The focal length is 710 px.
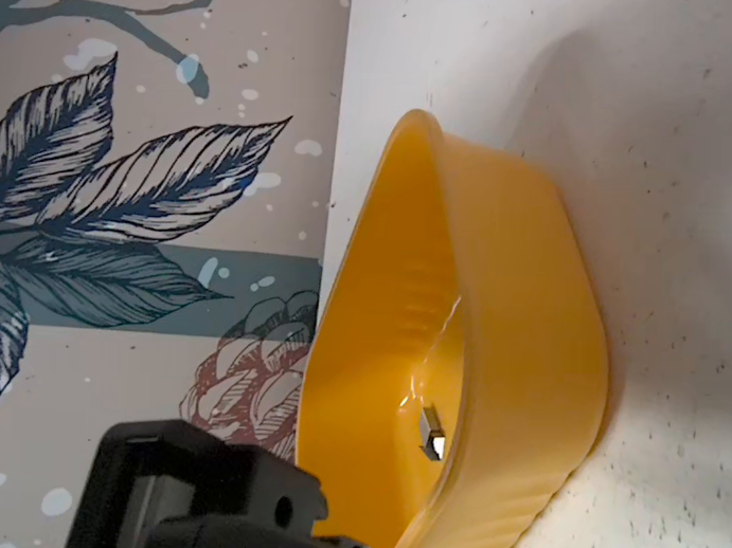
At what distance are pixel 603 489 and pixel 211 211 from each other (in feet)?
2.040

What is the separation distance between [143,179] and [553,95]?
560 millimetres

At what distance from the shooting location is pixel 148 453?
6.16 inches

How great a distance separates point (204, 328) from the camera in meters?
0.815

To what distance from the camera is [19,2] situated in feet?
2.569

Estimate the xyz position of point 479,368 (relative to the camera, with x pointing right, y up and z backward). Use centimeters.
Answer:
(3.6, -2.8, -22.3)

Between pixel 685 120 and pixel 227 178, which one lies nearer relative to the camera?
pixel 685 120

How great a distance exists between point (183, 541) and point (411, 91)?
44.2 centimetres

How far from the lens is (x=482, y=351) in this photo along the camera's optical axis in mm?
224

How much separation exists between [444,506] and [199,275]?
0.597 meters

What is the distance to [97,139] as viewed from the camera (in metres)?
0.796

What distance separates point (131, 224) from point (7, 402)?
0.179 metres

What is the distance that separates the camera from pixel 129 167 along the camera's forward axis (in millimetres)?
802

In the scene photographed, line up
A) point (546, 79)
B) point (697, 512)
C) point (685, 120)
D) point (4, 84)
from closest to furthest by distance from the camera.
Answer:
point (697, 512), point (685, 120), point (546, 79), point (4, 84)

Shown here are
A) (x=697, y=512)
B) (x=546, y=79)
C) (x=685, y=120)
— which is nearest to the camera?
(x=697, y=512)

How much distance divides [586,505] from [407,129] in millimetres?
166

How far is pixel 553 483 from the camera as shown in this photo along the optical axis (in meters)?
0.275

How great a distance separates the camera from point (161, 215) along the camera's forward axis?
807 mm

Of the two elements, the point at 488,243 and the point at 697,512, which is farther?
the point at 488,243

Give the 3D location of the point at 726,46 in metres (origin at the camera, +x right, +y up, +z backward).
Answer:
(0.116, 0.070, -0.209)

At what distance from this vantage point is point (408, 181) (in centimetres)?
35.0

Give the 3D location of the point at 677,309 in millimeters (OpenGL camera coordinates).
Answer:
(103, -12, -222)

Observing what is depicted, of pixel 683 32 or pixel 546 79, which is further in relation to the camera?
pixel 546 79
